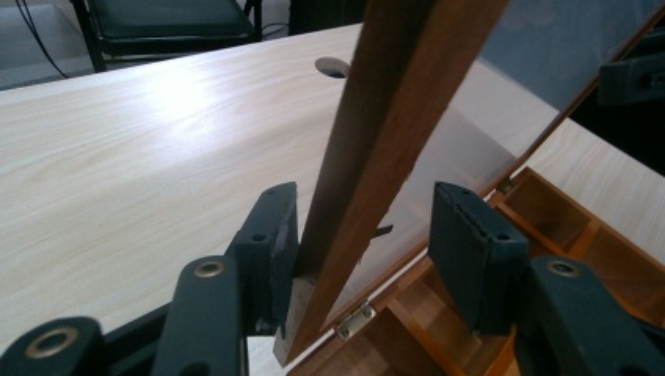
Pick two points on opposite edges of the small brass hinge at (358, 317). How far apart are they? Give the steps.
Actual span ≈ 2.2 cm
Edge pixels: (339, 336), (370, 307)
Span in the image = √((370 - 339)² + (336 - 307)²) = 42 px
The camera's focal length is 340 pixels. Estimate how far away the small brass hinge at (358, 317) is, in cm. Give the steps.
Depth = focal length · actual span / span in the image = 340 · 2.2 / 42 = 17.8 cm
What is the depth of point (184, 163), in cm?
28.3
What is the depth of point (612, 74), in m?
0.19
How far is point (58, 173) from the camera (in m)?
0.25
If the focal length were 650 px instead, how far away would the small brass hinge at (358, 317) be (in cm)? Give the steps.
Depth = focal length · actual span / span in the image = 650 · 2.2 / 42 = 34.0 cm
